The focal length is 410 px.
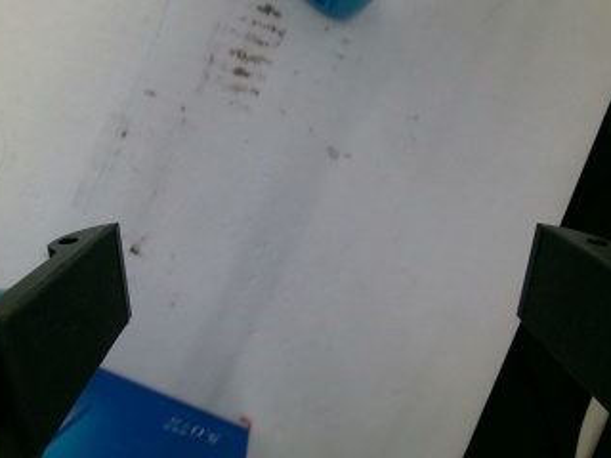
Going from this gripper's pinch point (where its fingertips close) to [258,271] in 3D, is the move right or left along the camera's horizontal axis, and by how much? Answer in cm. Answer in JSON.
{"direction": "left", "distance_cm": 3.6}

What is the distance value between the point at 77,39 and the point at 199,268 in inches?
6.65

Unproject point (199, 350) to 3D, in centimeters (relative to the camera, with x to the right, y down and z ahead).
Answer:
(-6.9, 7.9, 26.5)

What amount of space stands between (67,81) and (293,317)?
213 mm

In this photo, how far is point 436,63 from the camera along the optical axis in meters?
0.280

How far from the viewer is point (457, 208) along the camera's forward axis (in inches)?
11.08

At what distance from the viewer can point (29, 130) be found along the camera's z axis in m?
0.256

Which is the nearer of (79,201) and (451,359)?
(79,201)

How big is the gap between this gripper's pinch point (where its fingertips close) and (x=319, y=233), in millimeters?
160

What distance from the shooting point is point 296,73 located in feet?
0.891

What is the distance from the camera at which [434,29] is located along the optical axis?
280 millimetres

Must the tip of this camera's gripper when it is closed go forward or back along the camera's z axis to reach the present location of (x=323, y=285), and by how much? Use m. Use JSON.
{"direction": "forward", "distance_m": 0.160}

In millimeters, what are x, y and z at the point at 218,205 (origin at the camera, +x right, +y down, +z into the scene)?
(-57, -16, 267)

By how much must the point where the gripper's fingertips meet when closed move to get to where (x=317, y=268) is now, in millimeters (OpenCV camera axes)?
(3, 19, 160)

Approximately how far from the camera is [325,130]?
0.273 m

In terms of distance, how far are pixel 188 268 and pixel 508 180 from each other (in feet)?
0.727

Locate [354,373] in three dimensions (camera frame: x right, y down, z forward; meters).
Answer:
(0.032, 0.095, 0.275)

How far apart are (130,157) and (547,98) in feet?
0.923

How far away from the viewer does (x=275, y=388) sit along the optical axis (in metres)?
0.270

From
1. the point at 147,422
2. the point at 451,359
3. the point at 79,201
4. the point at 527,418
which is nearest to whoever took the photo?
the point at 147,422

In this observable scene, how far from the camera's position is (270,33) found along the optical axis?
0.270 metres

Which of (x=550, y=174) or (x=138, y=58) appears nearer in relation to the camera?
(x=138, y=58)

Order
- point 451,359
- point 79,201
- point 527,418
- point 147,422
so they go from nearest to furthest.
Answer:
point 147,422 → point 79,201 → point 451,359 → point 527,418

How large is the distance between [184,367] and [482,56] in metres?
0.286

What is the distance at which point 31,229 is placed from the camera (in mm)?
256

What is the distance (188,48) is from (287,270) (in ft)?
0.521

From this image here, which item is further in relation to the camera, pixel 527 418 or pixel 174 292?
pixel 527 418
